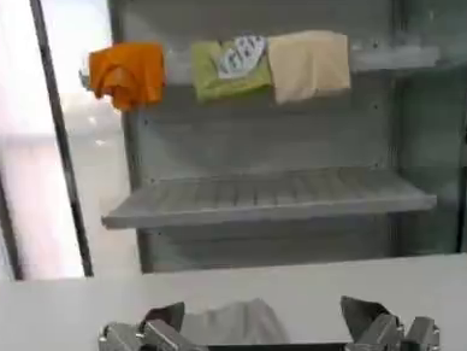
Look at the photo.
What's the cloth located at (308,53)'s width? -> 188 mm
